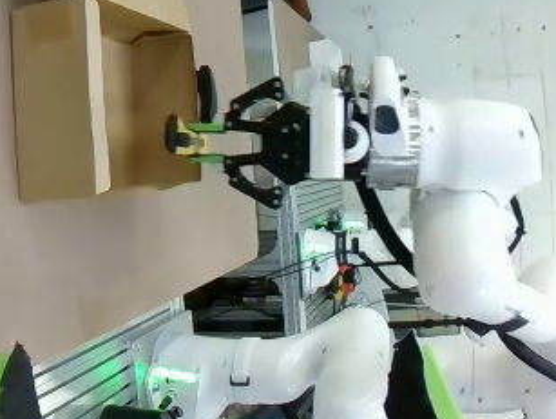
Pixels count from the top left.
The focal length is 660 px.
<question>What's the difference between how far point (504, 98) is and how far point (296, 291) is from the camera?</question>
<answer>Approximately 4.2ft.</answer>
<question>From this vantage point, how far off is point (431, 60)?</question>
<answer>Approximately 11.3ft.</answer>
<question>how far between point (431, 60) and point (504, 98)</question>
<answer>Approximately 1.5ft.</answer>
<question>Depth reading at point (294, 327)?</question>
<answer>Approximately 7.0ft.</answer>
<question>Along the viewing direction, how far away is point (230, 242)?</question>
<answer>Approximately 3.6ft.</answer>
